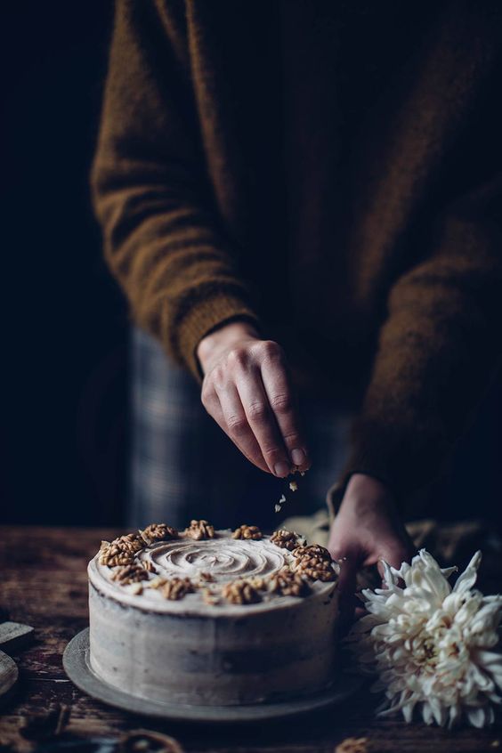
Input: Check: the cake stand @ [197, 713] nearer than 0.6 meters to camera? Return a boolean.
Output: False
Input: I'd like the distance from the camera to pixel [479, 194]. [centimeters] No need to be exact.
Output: Approximately 117 centimeters.
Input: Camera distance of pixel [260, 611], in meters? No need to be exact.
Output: About 0.84 meters from the camera.
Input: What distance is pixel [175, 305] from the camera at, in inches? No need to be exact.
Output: 45 inches from the camera.
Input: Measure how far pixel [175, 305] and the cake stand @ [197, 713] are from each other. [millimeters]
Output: About 436 millimeters apart.
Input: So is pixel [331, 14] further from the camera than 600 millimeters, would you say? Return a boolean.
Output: True
